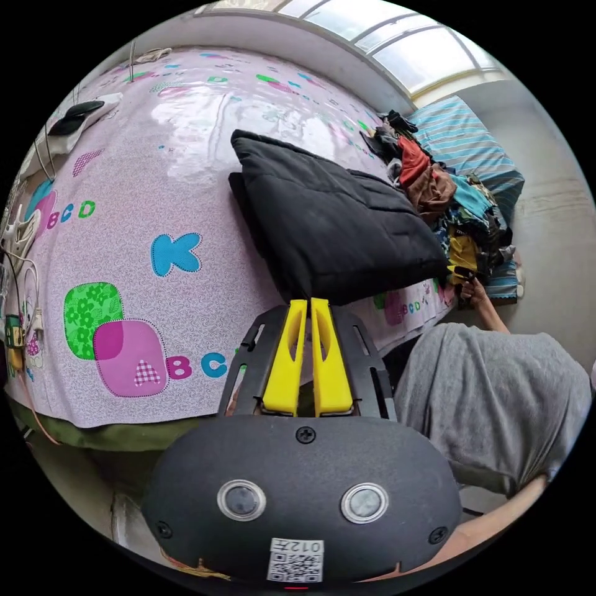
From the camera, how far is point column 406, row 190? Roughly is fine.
Approx. 0.66 metres
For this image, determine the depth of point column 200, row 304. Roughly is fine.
Approx. 0.24 metres
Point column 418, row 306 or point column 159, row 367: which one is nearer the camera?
Point column 159, row 367
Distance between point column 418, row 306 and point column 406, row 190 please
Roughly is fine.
Approx. 0.57 metres
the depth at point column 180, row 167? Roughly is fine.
Approx. 0.22 metres
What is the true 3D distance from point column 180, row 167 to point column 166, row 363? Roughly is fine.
Approx. 0.35 metres
